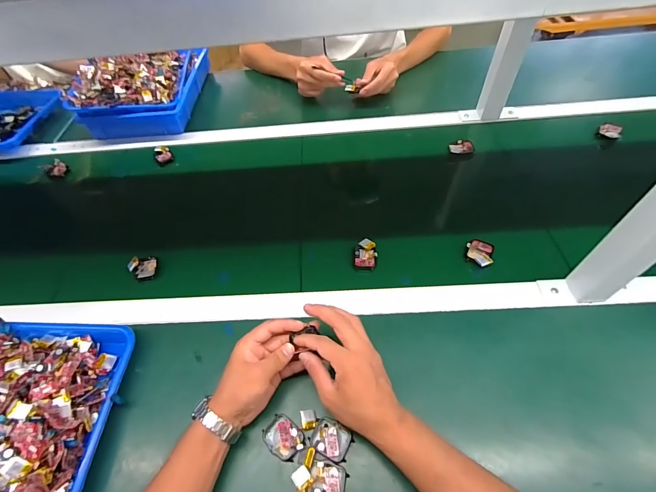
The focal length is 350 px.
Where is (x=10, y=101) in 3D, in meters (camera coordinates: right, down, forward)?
(-0.854, -0.387, 0.884)

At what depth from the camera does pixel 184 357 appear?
466 millimetres

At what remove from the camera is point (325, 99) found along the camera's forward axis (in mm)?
861

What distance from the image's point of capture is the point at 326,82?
0.765 m

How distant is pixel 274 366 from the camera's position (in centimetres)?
40.3

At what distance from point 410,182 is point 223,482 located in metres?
0.916

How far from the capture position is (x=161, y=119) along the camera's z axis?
0.742 metres

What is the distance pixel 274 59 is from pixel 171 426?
32.35 inches

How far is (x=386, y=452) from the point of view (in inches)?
14.04

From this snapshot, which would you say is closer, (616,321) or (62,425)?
(62,425)

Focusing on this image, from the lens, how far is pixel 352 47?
3.244 ft

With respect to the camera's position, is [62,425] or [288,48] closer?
[62,425]

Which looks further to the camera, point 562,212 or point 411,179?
point 411,179

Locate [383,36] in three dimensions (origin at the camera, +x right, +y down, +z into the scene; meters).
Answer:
(0.147, -0.567, 0.948)

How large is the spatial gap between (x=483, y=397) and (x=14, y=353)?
0.610 metres

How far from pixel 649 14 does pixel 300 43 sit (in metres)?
2.218

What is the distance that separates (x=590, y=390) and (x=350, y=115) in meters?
0.706

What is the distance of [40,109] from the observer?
2.615 feet

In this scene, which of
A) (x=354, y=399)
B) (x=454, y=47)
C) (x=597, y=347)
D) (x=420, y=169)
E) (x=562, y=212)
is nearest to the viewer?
(x=354, y=399)

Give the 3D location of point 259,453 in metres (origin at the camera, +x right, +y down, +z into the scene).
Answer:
(-0.081, 0.241, 0.400)

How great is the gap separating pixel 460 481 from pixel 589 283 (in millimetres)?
313

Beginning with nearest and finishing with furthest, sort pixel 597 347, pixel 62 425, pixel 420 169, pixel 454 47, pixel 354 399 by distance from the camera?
pixel 354 399, pixel 62 425, pixel 597 347, pixel 454 47, pixel 420 169

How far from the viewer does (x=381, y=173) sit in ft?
3.577
